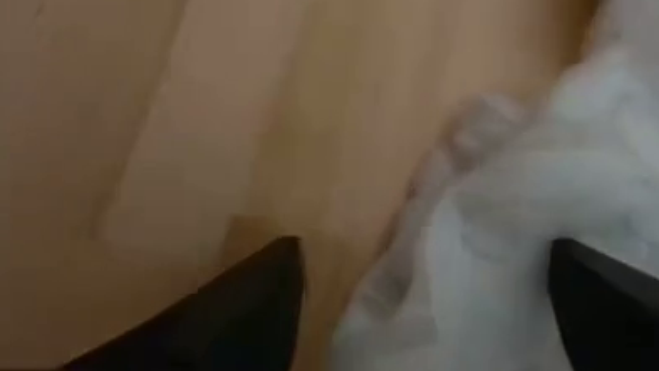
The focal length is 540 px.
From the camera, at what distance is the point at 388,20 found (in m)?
0.119

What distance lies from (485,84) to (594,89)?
0.023m

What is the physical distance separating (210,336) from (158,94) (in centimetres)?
6.0

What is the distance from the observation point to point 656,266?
10.6cm

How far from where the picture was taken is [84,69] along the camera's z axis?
111 mm

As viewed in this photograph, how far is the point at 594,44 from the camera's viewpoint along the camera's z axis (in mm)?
118

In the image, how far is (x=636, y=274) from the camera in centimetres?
8.2

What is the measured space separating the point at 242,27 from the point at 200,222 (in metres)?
0.041

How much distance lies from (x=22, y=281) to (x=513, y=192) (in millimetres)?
93

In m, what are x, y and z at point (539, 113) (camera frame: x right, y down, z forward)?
(0.044, -0.015, 0.109)

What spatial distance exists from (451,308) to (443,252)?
0.011 metres

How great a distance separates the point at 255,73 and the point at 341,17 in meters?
0.022

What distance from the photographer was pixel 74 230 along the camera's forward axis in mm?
106

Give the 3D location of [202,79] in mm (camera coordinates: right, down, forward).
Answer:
(-25, -21, 113)

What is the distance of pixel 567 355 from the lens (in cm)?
9.6

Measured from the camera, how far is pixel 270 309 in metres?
0.084

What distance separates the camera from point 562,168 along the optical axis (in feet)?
0.337

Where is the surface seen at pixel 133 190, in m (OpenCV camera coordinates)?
(-0.037, 0.001, 0.108)
